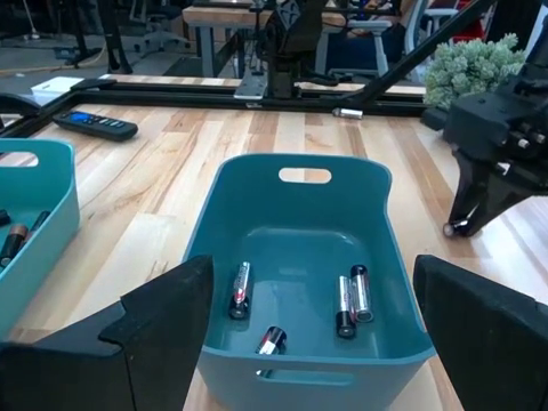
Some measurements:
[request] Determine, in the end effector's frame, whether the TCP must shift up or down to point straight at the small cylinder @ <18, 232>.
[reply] down
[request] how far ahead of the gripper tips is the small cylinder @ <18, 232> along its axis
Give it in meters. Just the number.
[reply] 0.206
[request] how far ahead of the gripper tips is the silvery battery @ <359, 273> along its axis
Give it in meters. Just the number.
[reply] 0.169
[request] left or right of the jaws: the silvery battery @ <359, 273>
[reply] right
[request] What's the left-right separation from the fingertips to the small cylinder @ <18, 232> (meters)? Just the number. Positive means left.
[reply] 0.248
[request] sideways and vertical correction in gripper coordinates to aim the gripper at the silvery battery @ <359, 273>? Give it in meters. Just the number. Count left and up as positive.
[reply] [-0.052, -0.097]
